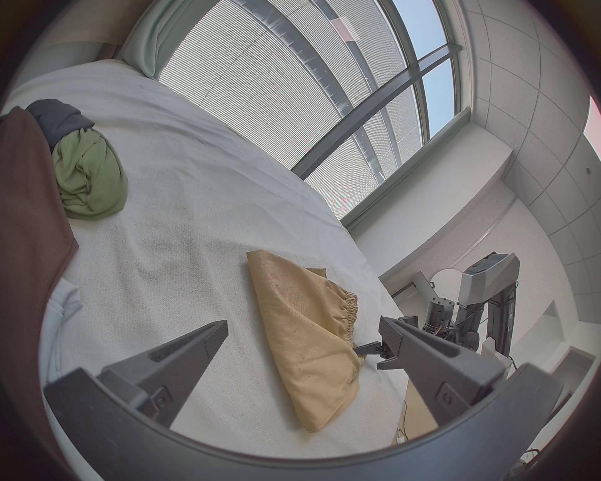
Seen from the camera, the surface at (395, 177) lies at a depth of 1.732 meters.
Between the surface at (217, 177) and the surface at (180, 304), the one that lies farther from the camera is the surface at (217, 177).
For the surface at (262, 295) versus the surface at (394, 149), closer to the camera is the surface at (262, 295).
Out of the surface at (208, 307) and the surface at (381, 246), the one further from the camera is the surface at (381, 246).
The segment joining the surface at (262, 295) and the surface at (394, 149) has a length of 2.067 meters.
